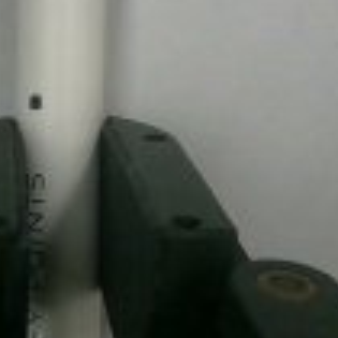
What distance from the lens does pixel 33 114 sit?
0.089 metres

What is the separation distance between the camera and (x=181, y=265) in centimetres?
7.6

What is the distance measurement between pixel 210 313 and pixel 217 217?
11 mm

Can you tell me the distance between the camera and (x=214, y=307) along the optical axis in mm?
79

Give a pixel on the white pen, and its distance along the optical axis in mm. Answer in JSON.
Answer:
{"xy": [62, 1], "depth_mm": 87}

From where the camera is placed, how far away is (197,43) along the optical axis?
0.111 m

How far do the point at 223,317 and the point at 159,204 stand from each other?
1.4 centimetres

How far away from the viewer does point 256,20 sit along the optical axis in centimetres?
11.2

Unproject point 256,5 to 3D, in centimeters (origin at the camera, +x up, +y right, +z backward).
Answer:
(2.4, 1.2, -11.1)

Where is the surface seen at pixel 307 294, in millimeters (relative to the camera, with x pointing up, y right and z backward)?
(-13, 14, -75)

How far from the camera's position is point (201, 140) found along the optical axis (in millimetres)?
112

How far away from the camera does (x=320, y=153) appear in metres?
0.114

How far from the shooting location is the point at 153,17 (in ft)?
0.359
